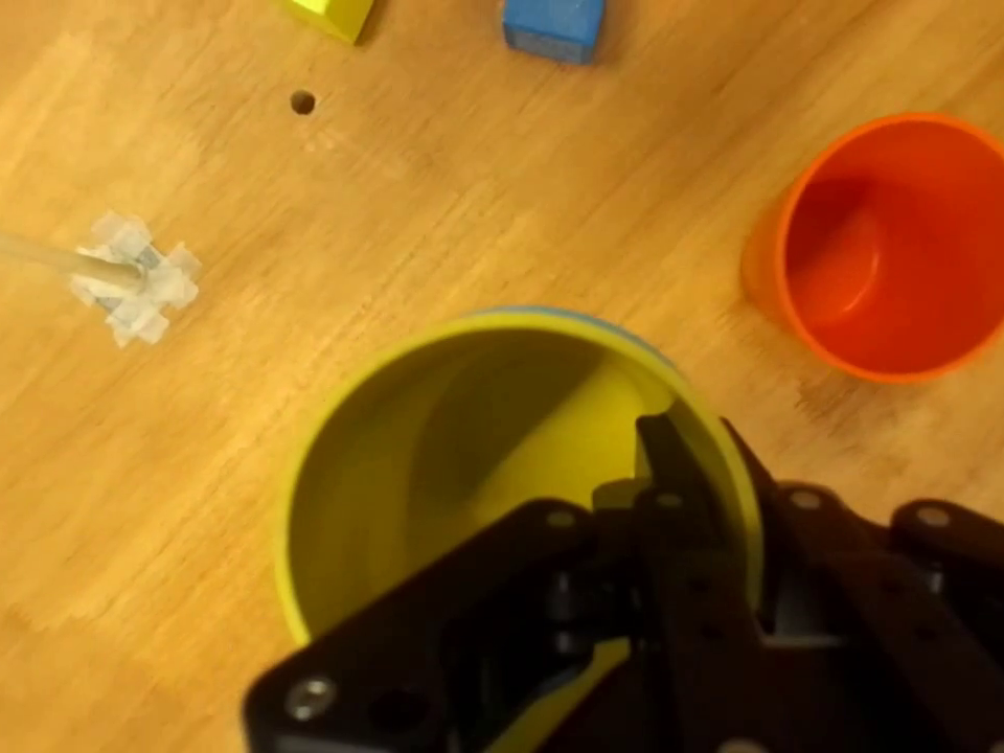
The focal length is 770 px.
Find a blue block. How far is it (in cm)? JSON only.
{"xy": [540, 35], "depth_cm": 27.3}
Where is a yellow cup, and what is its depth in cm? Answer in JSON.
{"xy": [484, 421], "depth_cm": 20.7}
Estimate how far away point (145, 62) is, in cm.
30.1
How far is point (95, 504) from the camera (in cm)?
32.4
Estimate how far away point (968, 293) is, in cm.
25.1
